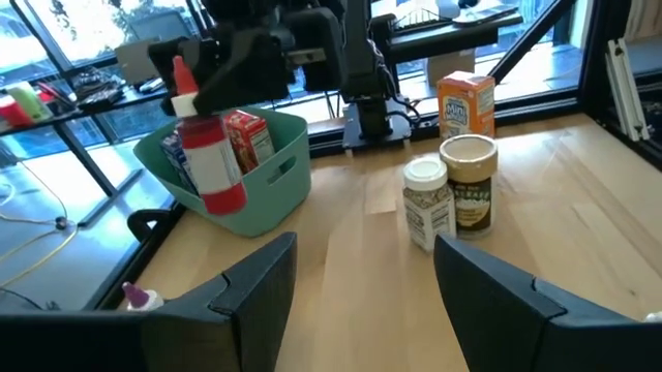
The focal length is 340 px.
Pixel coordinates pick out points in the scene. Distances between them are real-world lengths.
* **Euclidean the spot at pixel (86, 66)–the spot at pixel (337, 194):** 384 cm
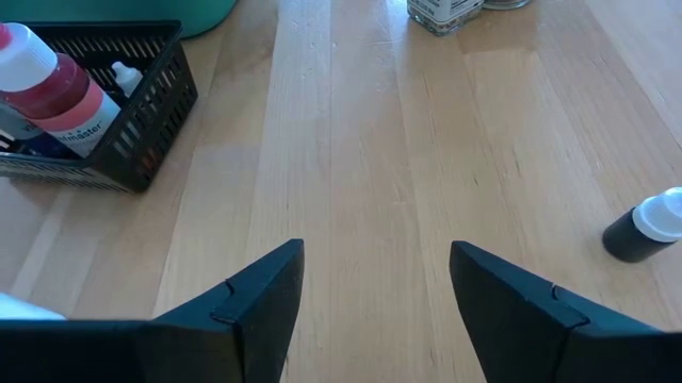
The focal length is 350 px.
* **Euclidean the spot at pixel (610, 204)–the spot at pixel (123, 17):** 35 cm
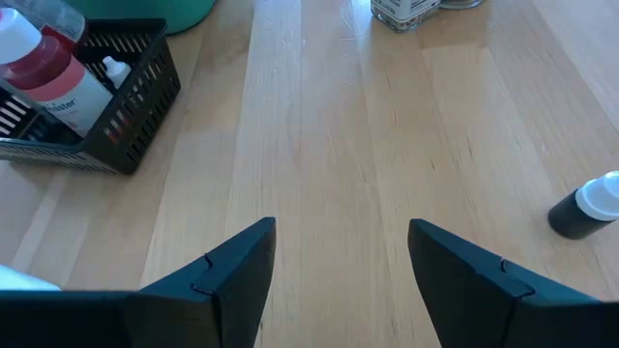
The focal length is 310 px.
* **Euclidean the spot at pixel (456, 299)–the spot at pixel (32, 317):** 8 cm
